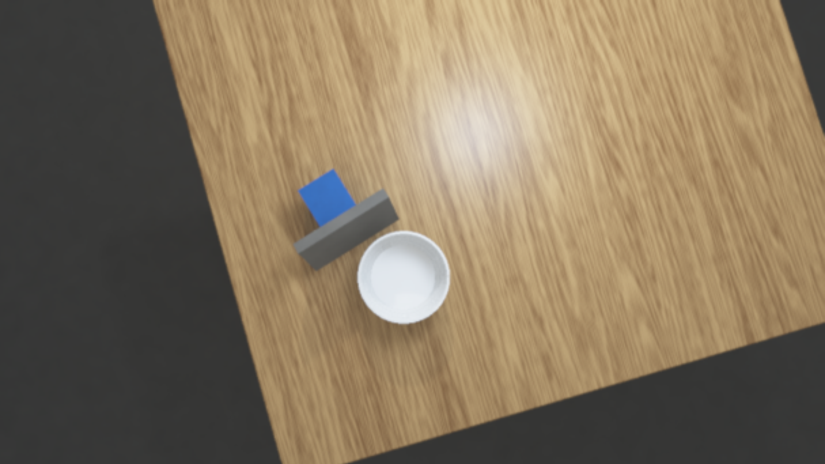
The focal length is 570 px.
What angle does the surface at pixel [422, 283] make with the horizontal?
0 degrees
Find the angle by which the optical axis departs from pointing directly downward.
4 degrees
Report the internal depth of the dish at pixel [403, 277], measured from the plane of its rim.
4.6 cm
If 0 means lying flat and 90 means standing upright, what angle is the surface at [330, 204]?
0 degrees
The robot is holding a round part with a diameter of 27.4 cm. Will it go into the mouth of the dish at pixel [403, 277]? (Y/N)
N
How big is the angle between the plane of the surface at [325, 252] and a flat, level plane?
68 degrees
